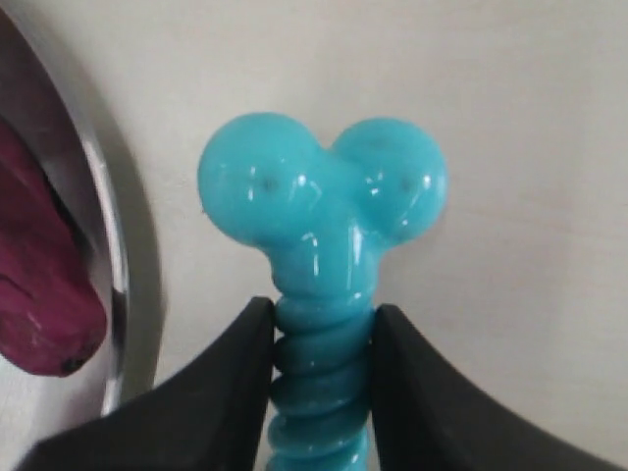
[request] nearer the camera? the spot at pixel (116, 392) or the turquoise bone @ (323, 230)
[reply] The turquoise bone @ (323, 230) is closest.
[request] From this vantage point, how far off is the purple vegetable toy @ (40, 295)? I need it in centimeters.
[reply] The depth is 10.5 centimeters.
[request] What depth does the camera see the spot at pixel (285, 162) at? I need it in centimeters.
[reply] Depth: 10.3 centimeters.
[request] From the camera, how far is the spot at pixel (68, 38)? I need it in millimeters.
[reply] Maybe 143 millimeters.
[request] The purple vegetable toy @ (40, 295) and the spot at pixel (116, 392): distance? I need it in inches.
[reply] 1.5 inches or so.
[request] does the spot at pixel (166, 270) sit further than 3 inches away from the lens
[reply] yes
